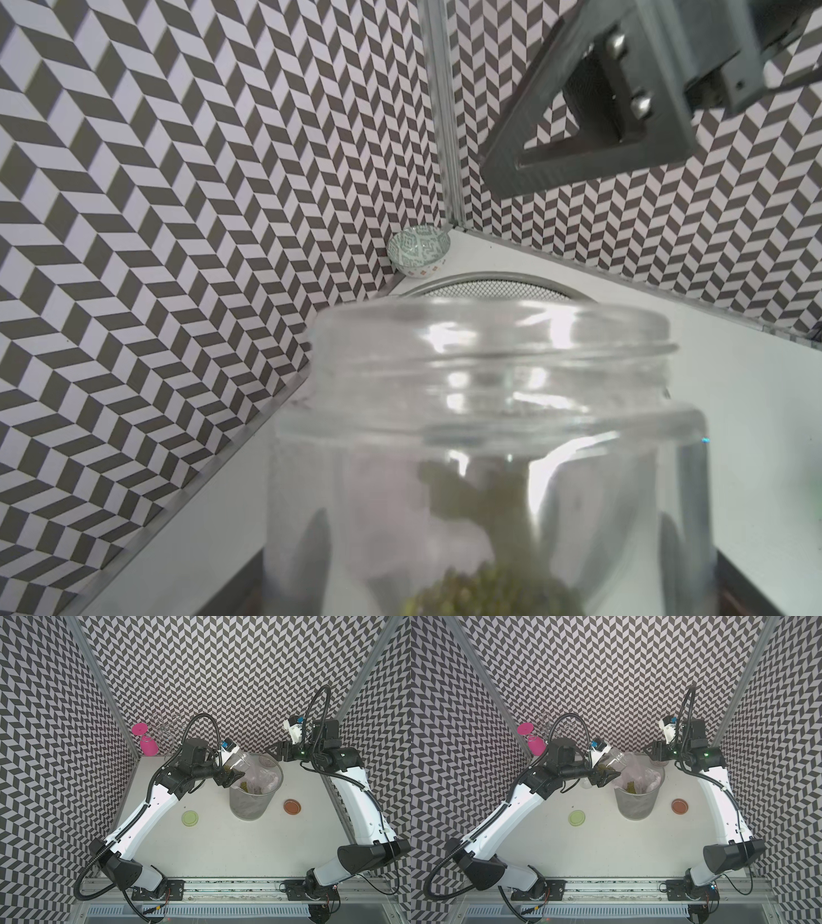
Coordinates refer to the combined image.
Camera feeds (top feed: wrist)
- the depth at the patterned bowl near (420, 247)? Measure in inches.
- 25.3 inches.
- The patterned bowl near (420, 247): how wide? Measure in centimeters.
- 9.6 centimeters.
